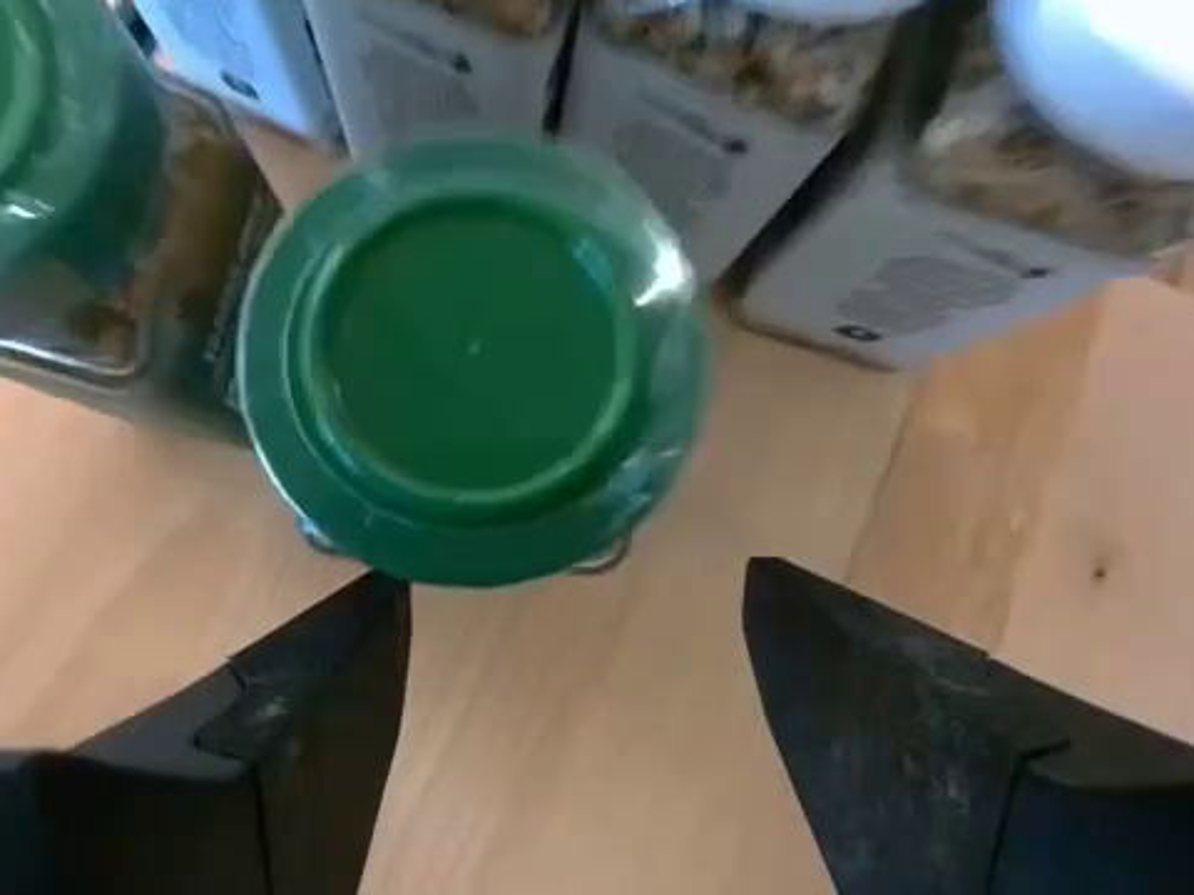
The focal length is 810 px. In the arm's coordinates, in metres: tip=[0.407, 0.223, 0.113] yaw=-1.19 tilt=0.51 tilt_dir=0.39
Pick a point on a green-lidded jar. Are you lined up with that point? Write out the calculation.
Green-lidded jar: pixel (468, 361)
Going straight down, the gripper lands at: (549, 591)
Offset right in the picture ~ -0.013 m
Offset up in the picture ~ 0.022 m
Picture right, in the arm's axes = (cos(yaw), sin(yaw)) = (cos(-1.19), sin(-1.19)) = (0.372, -0.928)
Picture up, in the arm's axes = (-sin(yaw), cos(yaw)) = (0.928, 0.372)
Move = offset right * picture right + offset up * picture up = -0.013 * (0.372, -0.928) + 0.022 * (0.928, 0.372) = (0.016, 0.020) m
New position = tip + move = (0.407, 0.223) + (0.016, 0.020) = (0.423, 0.243) m
Distance to move = sqrt(0.016**2 + 0.020**2) = 0.026 m
Lined up (within 0.02 m)? 0.026 >= 0.02, so no
